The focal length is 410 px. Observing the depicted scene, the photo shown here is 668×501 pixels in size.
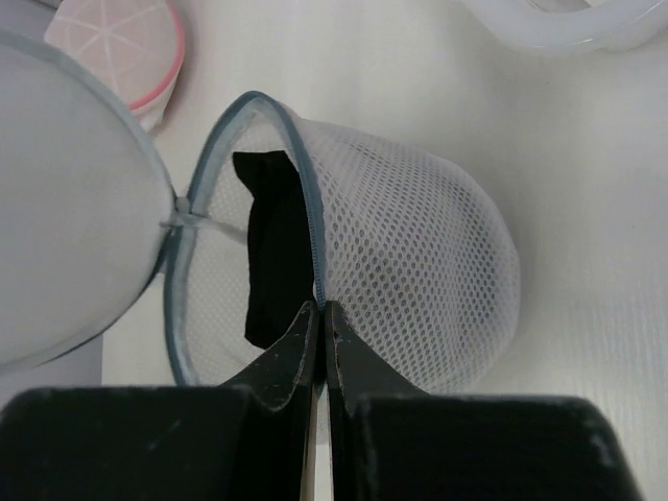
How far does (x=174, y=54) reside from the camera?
0.47 m

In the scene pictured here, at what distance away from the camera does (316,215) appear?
0.480 ft

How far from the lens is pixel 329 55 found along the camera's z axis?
1.132 feet

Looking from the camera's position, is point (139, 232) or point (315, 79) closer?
point (139, 232)

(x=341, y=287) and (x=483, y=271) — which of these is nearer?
(x=341, y=287)

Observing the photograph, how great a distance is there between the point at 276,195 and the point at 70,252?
10.8 cm

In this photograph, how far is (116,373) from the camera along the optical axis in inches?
23.07

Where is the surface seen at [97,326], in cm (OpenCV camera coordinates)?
(-13.1, 4.0, 22.6)

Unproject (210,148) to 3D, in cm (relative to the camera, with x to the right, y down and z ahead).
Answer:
(-7.0, -6.0, 23.1)

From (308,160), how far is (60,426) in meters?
0.14

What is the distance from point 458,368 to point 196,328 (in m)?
0.15

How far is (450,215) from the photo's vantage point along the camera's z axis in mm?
193

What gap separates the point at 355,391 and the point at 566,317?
0.19 m

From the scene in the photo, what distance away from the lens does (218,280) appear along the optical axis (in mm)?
242

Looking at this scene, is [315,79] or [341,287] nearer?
[341,287]

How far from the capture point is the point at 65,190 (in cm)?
19.4

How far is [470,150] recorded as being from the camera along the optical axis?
0.855 feet

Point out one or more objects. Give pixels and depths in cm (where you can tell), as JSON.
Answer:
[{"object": "laundry bag", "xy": [418, 261], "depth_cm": 16.6}, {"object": "black bra", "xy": [273, 251]}]
